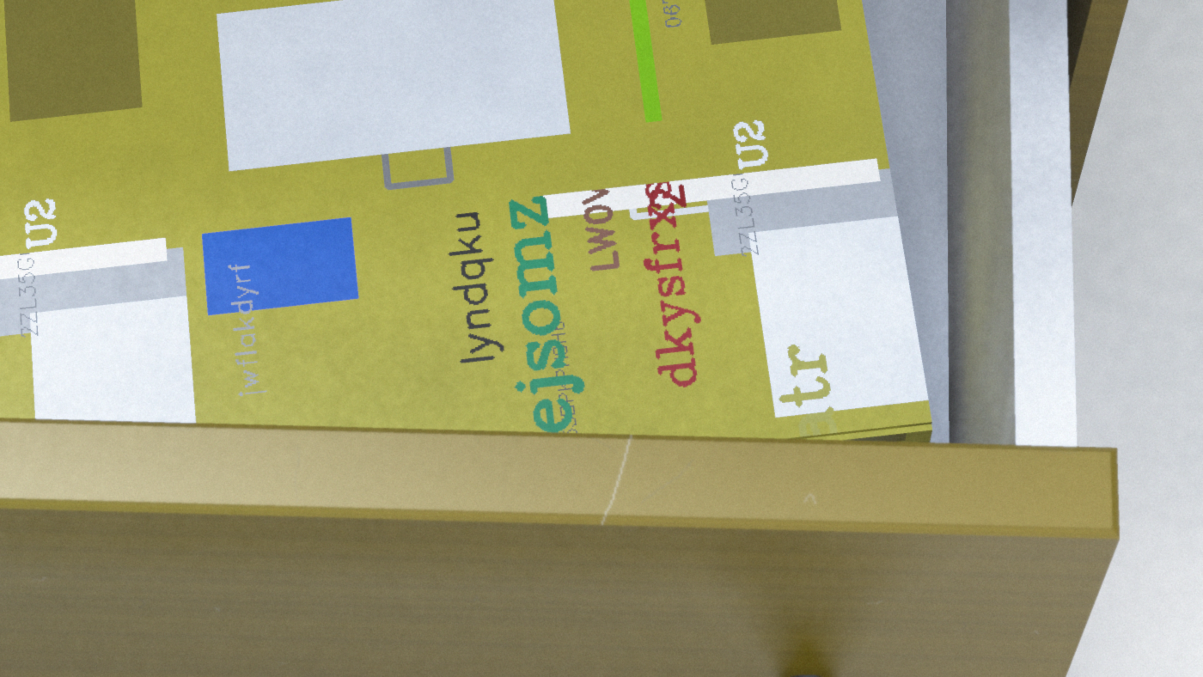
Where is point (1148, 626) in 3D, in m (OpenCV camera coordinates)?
(0.090, 0.047, 0.541)

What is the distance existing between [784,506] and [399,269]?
14.9 centimetres

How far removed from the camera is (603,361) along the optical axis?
533mm

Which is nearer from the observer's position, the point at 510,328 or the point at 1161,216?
the point at 510,328

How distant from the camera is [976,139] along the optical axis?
50.7cm

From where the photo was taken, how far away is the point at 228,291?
0.538 m

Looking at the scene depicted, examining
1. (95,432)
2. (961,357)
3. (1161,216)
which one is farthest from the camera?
(1161,216)

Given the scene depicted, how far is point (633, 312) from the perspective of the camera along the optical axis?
0.536 meters

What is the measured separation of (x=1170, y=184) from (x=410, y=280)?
13.6cm

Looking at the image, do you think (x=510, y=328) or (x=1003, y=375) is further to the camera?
(x=510, y=328)

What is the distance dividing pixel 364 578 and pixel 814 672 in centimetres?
7.0

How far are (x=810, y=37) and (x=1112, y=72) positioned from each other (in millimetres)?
61

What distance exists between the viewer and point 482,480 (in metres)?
0.406

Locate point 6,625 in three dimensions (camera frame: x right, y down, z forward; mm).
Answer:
(-82, 39, 451)

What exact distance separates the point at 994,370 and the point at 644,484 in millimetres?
80

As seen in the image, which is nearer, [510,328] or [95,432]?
[95,432]

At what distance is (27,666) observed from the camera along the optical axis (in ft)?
1.538

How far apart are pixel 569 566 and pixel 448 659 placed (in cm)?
4.5

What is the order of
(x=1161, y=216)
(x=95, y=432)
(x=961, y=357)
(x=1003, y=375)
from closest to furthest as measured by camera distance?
(x=95, y=432), (x=1003, y=375), (x=961, y=357), (x=1161, y=216)

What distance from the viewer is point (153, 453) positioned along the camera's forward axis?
40.9 cm

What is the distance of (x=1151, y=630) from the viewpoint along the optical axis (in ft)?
1.776

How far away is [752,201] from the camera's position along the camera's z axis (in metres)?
0.543

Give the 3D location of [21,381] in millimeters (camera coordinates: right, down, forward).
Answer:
(-94, 7, 533)
